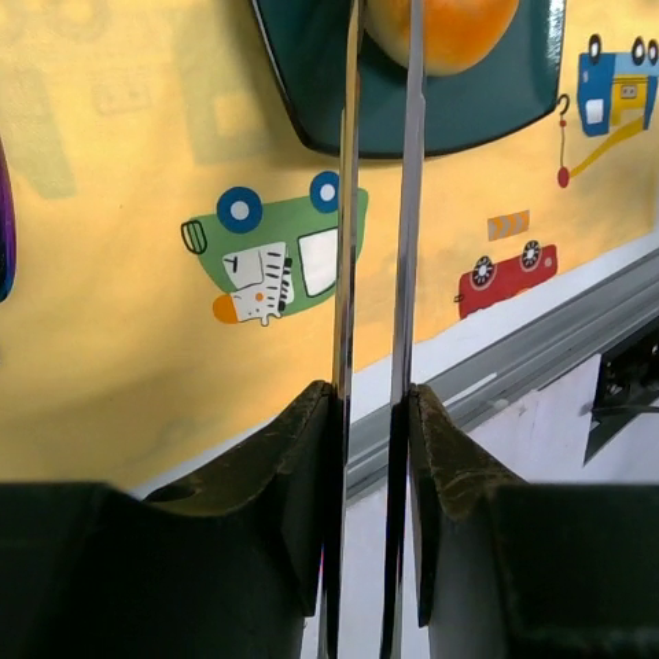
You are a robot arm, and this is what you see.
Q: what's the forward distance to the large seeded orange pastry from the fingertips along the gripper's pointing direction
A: 13.8 cm
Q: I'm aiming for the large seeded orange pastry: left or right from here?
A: right
